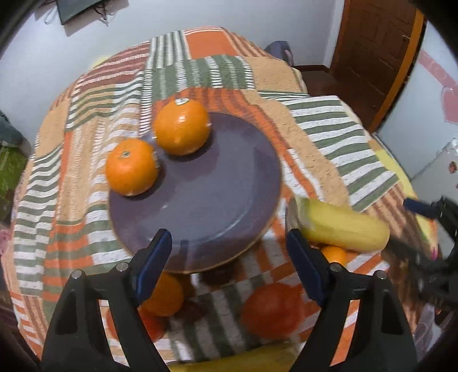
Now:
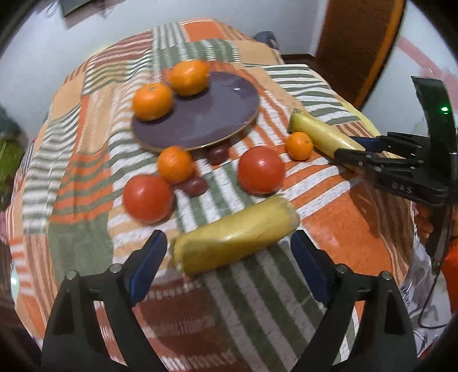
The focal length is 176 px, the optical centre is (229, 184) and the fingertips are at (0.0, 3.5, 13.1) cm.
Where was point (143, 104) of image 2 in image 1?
[117, 179]
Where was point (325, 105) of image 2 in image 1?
[365, 169]
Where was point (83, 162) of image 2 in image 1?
[63, 234]
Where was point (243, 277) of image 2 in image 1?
out of view
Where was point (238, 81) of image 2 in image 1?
[250, 133]
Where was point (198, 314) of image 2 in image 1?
out of view
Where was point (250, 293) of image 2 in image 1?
out of view
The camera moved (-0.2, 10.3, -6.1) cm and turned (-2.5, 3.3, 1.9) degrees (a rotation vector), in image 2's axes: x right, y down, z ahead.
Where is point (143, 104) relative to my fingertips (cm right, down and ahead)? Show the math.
In image 1: (117, 179)
Lens distortion: too large to triangulate
Depth by eye ≈ 20.4 cm
Right of the camera ≈ -11.9 cm
Down from the camera ≈ -11.0 cm
Offset = (right, down, depth) − fingertips = (-11.9, -11.0, 20.4) − (0.0, 3.5, 13.1) = (-11.9, -14.5, 7.3) cm
Is that point where the fingertips would close? no
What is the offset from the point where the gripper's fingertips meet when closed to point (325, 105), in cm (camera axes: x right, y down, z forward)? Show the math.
In image 1: (365, 169)
Lens distortion: too large to triangulate
Depth by eye ≈ 24.9 cm
Right of the camera ≈ 16.6 cm
Down from the camera ≈ -13.6 cm
Offset = (right, down, depth) − fingertips = (16.6, -13.6, 24.9) − (0.0, 3.5, 13.1) = (16.6, -17.1, 11.8) cm
Is that point where the fingertips would close? no
